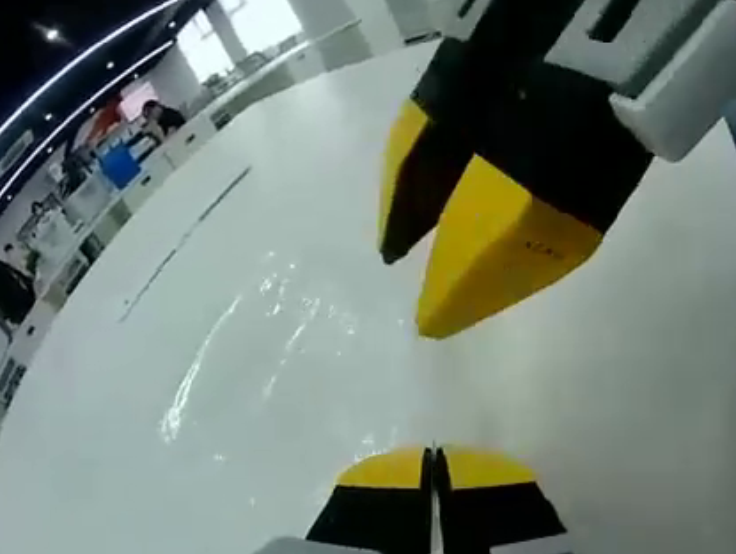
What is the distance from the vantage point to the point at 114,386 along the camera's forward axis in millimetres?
326

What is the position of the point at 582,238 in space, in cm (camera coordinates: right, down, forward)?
(4.4, -0.8, 6.9)

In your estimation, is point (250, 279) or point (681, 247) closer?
point (681, 247)

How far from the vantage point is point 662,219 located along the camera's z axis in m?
0.156

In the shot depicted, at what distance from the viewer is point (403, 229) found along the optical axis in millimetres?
115

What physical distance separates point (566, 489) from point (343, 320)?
15.4 cm

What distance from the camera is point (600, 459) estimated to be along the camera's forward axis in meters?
0.107

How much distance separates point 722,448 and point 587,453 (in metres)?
0.056

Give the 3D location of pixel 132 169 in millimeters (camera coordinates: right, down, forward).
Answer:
(-1486, -637, 1917)

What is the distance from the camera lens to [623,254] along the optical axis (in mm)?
157

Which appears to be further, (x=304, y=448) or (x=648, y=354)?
(x=304, y=448)

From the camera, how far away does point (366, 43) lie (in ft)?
10.898

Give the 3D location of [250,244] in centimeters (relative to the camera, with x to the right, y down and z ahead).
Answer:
(-11.7, -3.2, 36.0)

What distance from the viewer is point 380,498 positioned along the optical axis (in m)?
0.077

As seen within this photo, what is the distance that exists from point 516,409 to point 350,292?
5.14 inches

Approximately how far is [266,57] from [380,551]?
487.1 cm

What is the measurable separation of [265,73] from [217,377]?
2.912m

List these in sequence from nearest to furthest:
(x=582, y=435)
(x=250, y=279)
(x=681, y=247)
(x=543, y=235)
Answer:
(x=543, y=235), (x=582, y=435), (x=681, y=247), (x=250, y=279)

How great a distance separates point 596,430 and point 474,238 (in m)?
0.098

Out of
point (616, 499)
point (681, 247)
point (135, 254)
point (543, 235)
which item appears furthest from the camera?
point (135, 254)

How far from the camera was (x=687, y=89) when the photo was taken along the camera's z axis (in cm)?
3.8

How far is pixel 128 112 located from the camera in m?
3.642

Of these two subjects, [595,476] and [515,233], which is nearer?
[515,233]
